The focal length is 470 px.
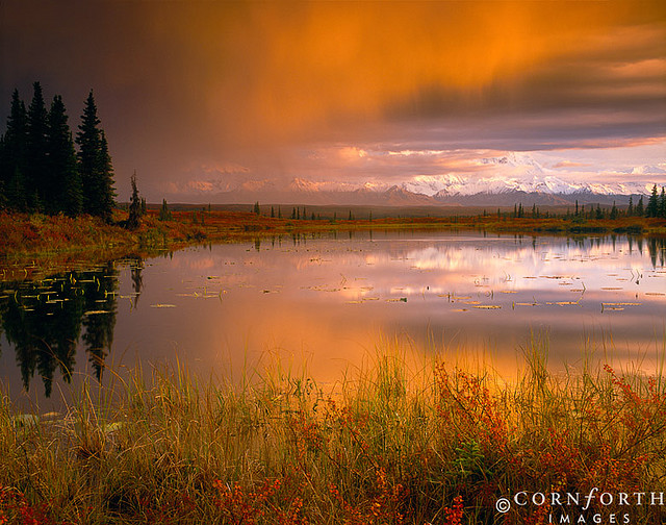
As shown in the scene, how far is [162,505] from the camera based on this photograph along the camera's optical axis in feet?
16.2

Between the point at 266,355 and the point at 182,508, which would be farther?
the point at 266,355

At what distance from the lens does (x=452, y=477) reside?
5.23 meters

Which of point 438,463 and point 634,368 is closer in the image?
point 438,463

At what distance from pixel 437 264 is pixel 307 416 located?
1082 inches

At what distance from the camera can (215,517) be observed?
15.7ft

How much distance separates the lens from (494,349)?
1126 cm

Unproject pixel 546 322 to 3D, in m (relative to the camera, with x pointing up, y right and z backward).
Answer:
(-1.82, 6.52, -14.40)

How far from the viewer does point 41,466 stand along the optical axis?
5.46 m

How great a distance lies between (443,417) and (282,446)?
2.07 meters

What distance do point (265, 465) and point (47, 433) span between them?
334 centimetres

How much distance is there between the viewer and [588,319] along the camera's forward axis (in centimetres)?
1478

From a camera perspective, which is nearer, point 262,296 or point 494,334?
point 494,334

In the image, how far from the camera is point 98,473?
5605 mm

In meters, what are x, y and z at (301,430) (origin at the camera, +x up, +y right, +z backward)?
(-2.14, -0.40, -6.02)

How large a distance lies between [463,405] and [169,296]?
16.7 meters

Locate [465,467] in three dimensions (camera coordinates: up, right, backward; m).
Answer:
(-2.25, 1.46, -5.20)

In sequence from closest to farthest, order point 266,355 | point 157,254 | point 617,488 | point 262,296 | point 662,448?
point 617,488 → point 662,448 → point 266,355 → point 262,296 → point 157,254

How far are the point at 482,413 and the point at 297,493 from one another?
2.37 metres

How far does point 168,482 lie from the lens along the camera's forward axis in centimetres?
537

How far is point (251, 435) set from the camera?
22.1ft

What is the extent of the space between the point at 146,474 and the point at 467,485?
3.69 meters

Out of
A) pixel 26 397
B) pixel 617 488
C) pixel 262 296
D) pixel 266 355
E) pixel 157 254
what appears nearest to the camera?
pixel 617 488
